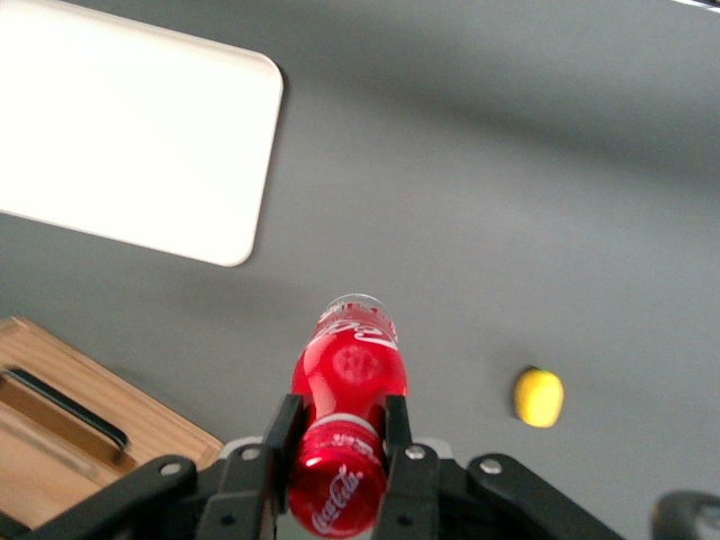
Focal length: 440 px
**Question:** Estimate the camera's range to the coke bottle @ (347, 384). Answer in cm. Tell me briefly.
**Answer:** It's roughly 14.9 cm from the lens.

**Question:** I'm checking: the pale beige tray @ (125, 140) further than 130 cm from the camera?
**Answer:** No.

**Question:** Which lies at a shorter distance from the camera: the spot at (360, 108) or the spot at (671, 480)? Tell me briefly.
**Answer:** The spot at (360, 108), it seems.

